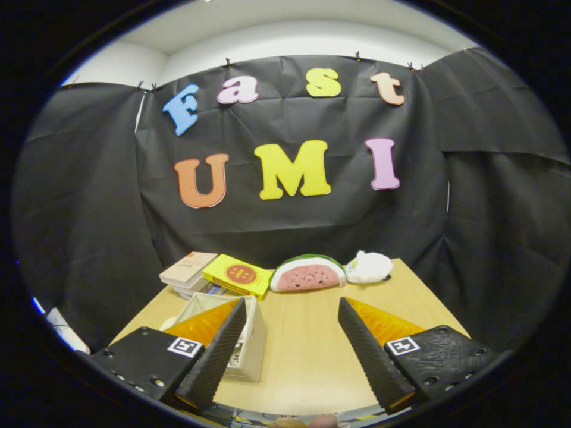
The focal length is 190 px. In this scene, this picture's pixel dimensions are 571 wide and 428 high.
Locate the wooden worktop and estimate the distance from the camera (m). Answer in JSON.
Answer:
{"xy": [303, 356], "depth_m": 0.361}

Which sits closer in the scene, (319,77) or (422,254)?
(319,77)

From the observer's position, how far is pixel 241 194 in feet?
3.09

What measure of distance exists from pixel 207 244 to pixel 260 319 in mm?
665

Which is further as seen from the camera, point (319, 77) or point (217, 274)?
point (319, 77)

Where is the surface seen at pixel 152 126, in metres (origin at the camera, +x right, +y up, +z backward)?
(-0.862, 0.643, -0.865)

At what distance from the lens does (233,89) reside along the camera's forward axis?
2.681ft

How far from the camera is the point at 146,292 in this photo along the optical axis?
0.82 metres

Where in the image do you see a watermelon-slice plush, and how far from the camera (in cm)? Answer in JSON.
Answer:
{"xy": [308, 274], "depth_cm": 66.1}

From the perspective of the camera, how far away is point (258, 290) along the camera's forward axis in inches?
25.47

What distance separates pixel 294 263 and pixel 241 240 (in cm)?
39.3

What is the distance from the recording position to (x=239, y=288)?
0.64 metres

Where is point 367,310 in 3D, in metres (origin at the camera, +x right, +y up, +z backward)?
(0.058, -0.080, -0.111)

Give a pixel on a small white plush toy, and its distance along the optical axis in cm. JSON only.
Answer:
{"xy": [369, 267], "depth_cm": 64.7}

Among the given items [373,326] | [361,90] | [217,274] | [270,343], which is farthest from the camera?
[361,90]

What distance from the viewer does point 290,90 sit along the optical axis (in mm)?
795

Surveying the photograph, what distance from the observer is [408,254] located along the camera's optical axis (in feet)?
3.06

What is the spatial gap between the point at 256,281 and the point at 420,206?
0.95 meters

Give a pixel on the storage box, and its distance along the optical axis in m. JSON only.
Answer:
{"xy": [250, 351], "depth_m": 0.299}

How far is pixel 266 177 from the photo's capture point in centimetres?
91.6

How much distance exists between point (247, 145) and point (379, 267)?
0.86 meters
